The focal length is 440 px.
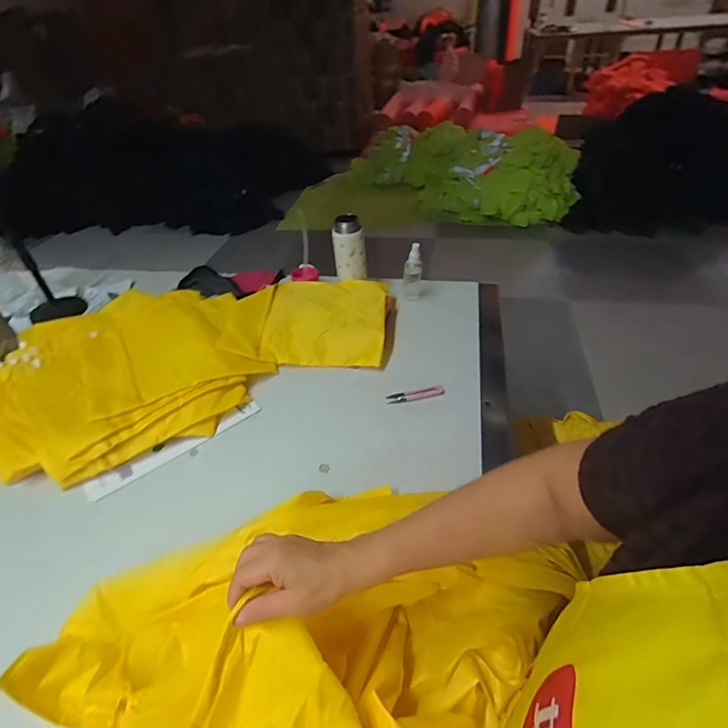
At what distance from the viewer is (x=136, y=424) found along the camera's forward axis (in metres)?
0.709

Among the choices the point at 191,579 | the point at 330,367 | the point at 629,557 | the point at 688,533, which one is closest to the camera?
the point at 688,533

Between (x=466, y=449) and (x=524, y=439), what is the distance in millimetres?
598

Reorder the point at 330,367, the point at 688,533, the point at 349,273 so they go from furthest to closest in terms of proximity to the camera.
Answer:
the point at 349,273 → the point at 330,367 → the point at 688,533

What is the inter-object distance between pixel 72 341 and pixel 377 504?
72.4cm

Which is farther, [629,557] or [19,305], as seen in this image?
[19,305]

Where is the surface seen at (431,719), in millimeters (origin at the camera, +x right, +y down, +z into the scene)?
(59, 313, 384)

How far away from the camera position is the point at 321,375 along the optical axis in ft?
2.684

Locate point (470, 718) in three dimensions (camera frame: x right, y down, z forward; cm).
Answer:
(9.6, 32.0, 39.4)

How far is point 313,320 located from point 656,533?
0.740m

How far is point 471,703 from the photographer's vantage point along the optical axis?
414 millimetres

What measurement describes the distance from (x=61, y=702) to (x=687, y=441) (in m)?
0.571

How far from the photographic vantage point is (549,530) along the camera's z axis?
37.3 cm

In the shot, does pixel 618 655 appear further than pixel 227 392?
No

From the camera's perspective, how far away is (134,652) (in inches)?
18.59

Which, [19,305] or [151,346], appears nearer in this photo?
[151,346]

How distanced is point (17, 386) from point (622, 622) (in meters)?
0.941

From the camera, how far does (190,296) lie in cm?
97.8

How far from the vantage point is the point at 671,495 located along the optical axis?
0.246 metres

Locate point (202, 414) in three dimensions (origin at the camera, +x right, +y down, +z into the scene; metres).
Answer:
(-0.280, 0.088, 0.758)

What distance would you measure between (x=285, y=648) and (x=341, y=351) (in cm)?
55.5

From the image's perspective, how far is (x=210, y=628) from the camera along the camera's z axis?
44.7 cm

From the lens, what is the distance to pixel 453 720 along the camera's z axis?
38.9 cm
